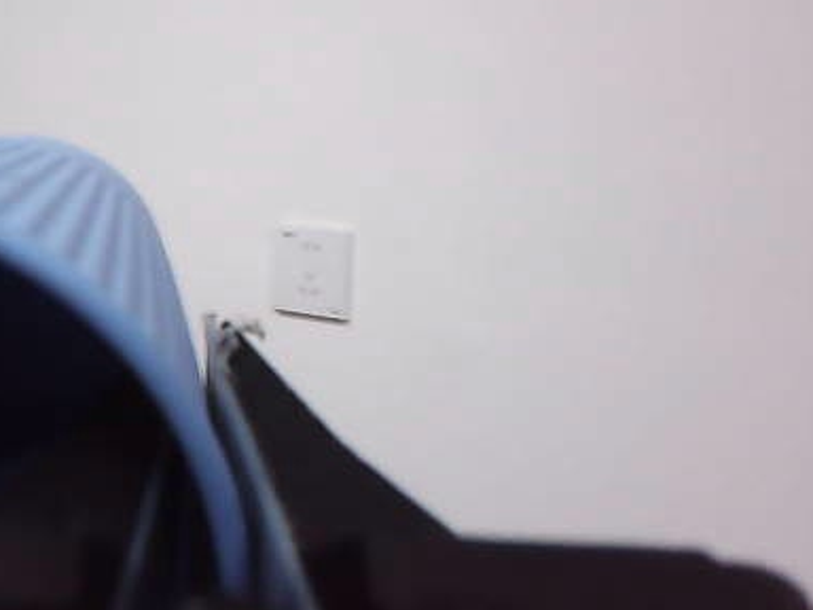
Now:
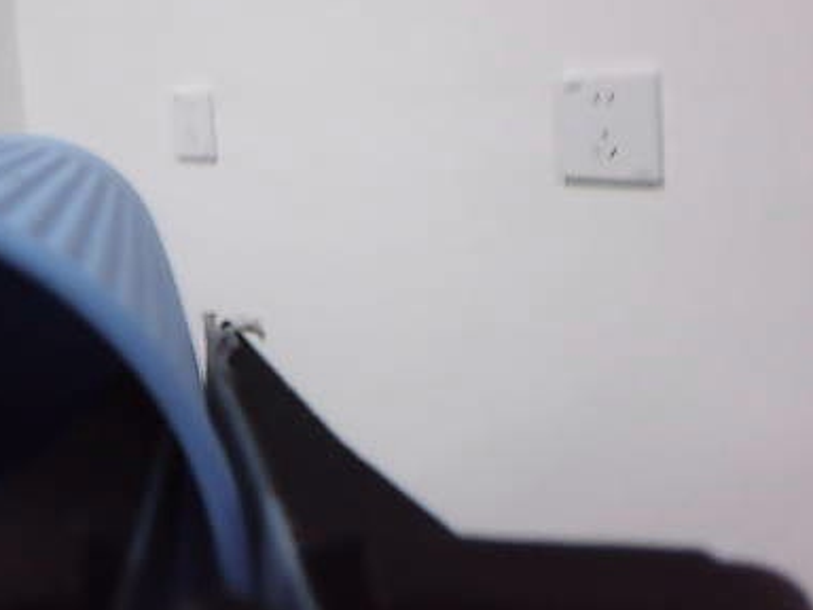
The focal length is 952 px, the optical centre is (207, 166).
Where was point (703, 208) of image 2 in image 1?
[367, 327]
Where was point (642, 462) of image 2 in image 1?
hidden
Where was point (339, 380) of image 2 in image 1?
hidden
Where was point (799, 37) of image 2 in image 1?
[439, 204]
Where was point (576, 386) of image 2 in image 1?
hidden
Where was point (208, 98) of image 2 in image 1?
out of view
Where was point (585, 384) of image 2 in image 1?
hidden
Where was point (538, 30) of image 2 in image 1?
[259, 173]
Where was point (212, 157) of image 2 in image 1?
out of view
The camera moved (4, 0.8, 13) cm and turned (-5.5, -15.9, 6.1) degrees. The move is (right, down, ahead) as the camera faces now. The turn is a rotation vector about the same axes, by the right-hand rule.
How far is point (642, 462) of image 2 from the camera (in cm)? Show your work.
Same point in image 1: hidden, so can't triangulate
Depth ≈ 78.4 cm
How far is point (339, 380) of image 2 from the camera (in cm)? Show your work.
Same point in image 1: hidden, so can't triangulate
Depth ≈ 100.7 cm
